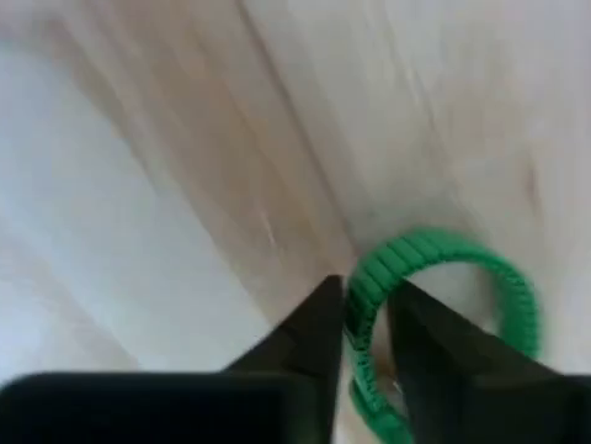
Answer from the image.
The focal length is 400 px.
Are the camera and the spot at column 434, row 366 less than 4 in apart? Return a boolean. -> True
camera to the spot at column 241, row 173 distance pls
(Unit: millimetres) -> 102
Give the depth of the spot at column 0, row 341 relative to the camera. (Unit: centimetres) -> 12.2
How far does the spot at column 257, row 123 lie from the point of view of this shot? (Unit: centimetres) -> 9.7
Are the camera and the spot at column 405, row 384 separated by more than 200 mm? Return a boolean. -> False
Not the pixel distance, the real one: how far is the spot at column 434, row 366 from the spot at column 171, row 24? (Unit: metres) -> 0.086
